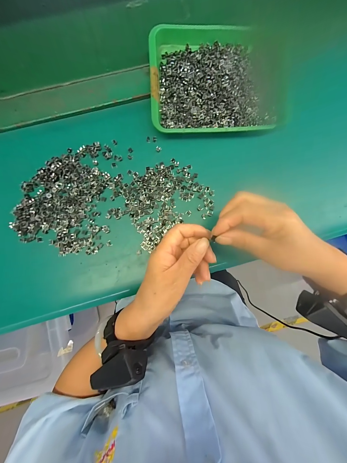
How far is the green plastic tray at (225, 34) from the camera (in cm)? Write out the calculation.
Edge pixels: (150, 85), (284, 85)
Real size ≈ 21.8 cm
Apparent size = 284 − 150 = 134 px
Focal length ≈ 190 px
Depth = focal length × real size ÷ apparent size = 190 × 21.8 ÷ 134 = 30.9 cm
